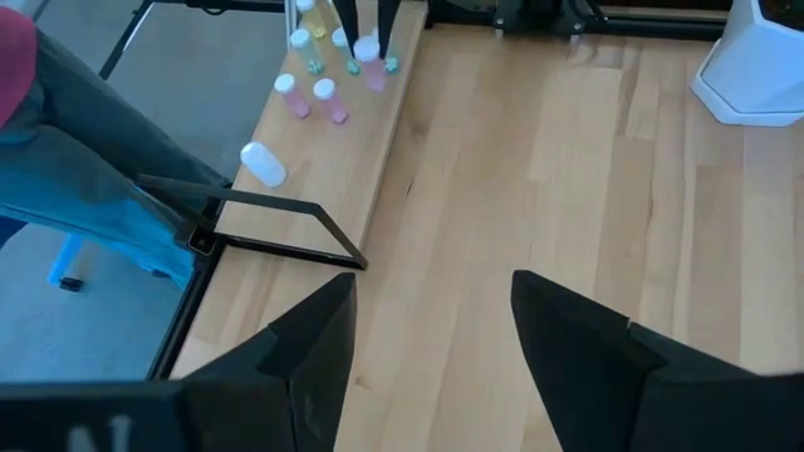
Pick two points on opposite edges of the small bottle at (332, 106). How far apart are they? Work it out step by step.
Real size ≈ 6.2 cm
Endpoints: (320, 81), (340, 123)
Apparent size = √((340 − 320)² + (123 − 81)²) = 47 px
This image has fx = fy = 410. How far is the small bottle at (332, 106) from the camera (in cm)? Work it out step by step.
Depth = focal length × real size ÷ apparent size = 410 × 6.2 ÷ 47 = 54.1 cm
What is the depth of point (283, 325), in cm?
7.4
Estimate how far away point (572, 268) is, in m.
0.465
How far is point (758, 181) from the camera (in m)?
0.461
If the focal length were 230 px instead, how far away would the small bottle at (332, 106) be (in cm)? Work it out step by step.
Depth = focal length × real size ÷ apparent size = 230 × 6.2 ÷ 47 = 30.3 cm
